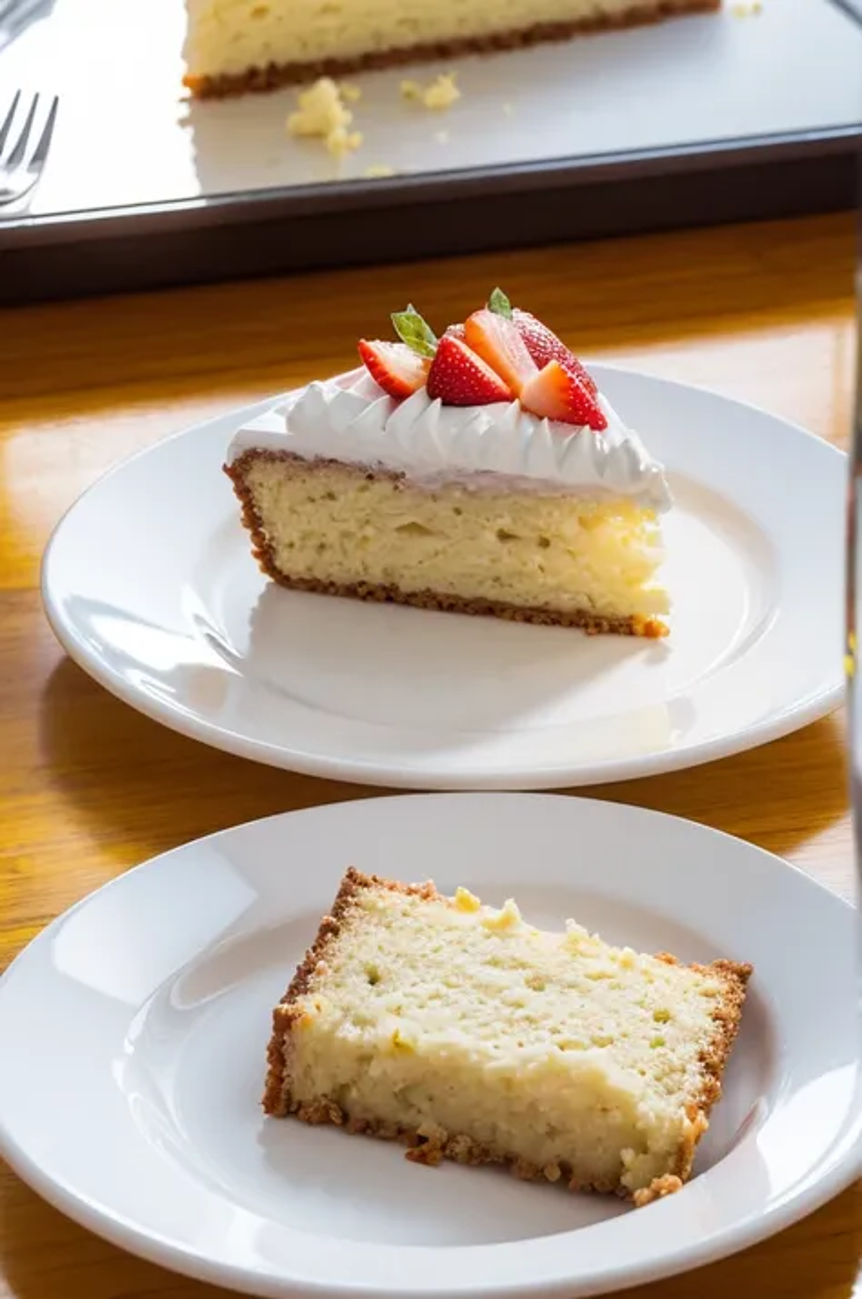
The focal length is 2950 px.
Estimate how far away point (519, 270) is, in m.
1.052
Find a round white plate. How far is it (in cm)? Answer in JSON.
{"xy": [468, 672], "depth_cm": 79.5}
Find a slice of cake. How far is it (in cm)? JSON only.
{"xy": [504, 1041], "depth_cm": 61.6}
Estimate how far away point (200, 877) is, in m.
0.672
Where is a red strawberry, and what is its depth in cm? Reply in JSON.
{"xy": [464, 377], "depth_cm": 83.0}
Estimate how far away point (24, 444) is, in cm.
94.7
